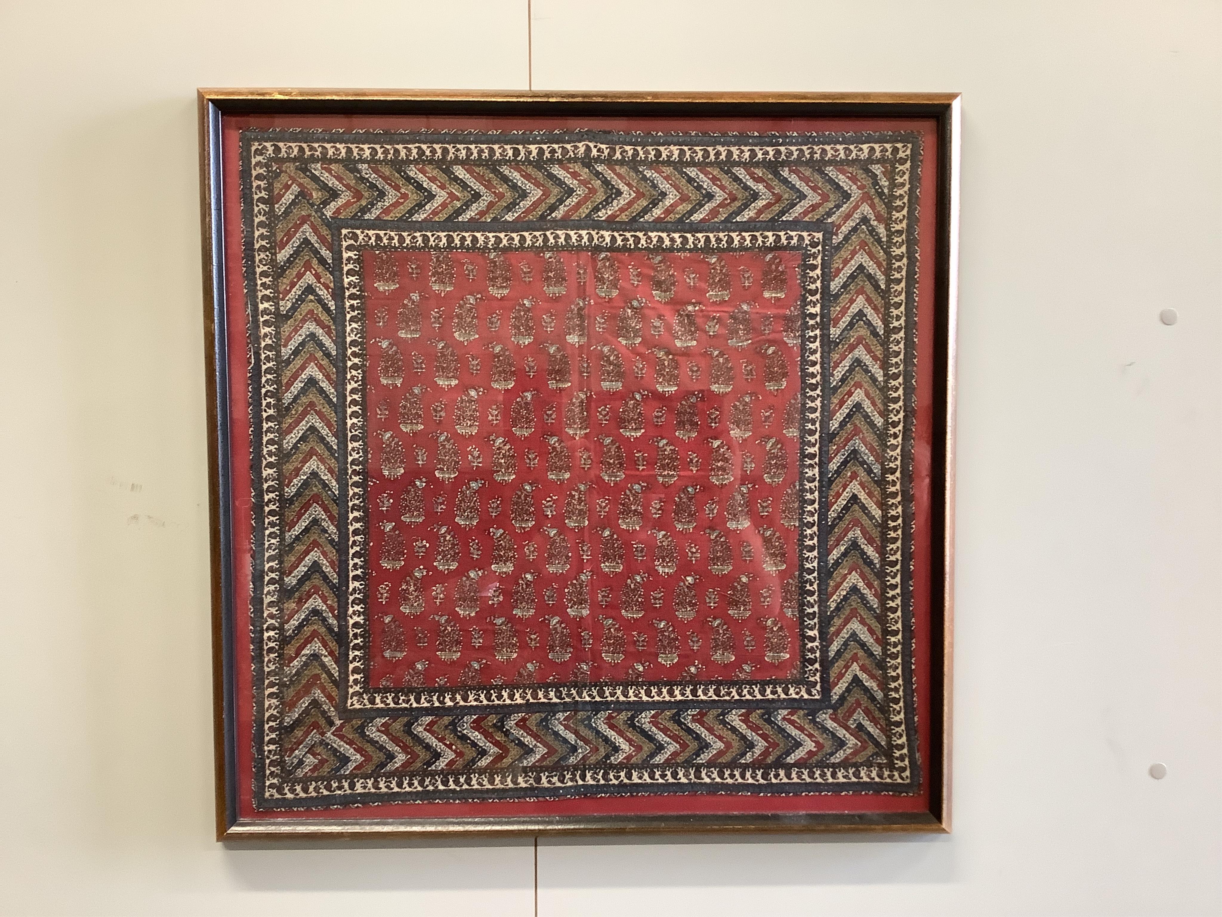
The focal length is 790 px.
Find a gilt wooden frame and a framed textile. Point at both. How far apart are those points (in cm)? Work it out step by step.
Gilt wooden frame: pixel (578, 108), depth ≈ 98.8 cm
Framed textile: pixel (579, 457), depth ≈ 101.1 cm
Gap across the image ≈ 43.9 cm
Depth gap = 101.1 − 98.8 = 2.3 cm
Distance = √(gap across the image² + depth gap²) = √(43.9² + 2.3²) = 44.0 cm
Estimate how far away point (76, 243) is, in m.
1.009
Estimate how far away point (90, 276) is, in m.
1.011
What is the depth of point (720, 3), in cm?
101.4
